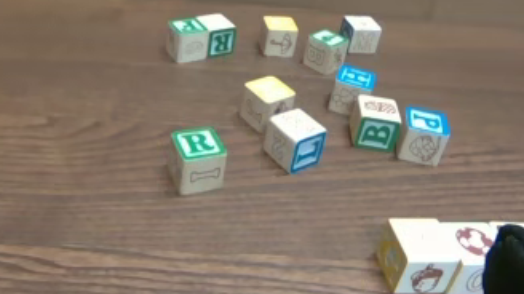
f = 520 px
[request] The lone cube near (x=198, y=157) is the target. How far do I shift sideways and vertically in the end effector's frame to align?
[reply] Left 1cm, down 12cm.
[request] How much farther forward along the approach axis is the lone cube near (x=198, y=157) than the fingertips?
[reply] 20cm.
